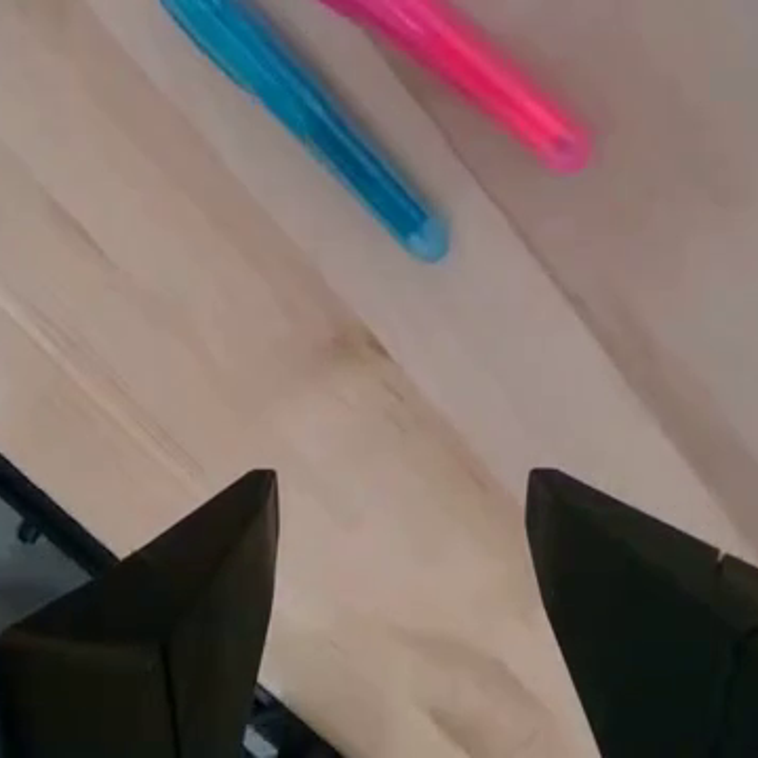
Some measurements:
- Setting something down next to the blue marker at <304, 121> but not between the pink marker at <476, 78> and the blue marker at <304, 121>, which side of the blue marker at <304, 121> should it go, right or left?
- Left.
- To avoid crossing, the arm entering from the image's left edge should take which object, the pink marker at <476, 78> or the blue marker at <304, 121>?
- The blue marker.
